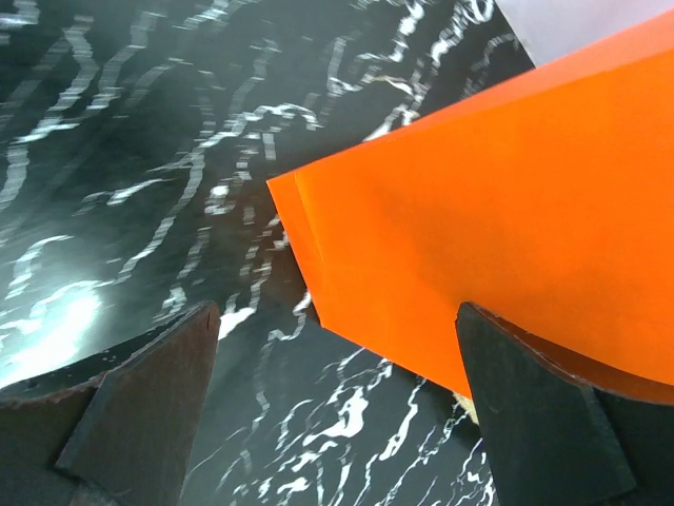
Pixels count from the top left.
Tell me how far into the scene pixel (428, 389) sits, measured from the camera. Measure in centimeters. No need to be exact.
36
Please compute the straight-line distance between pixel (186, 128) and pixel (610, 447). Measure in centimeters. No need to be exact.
25
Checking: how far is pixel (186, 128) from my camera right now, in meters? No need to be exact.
0.25
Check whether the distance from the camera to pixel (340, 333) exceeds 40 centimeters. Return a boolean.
False
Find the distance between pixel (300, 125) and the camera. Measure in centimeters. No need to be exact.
28
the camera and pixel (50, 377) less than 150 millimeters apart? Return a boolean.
True
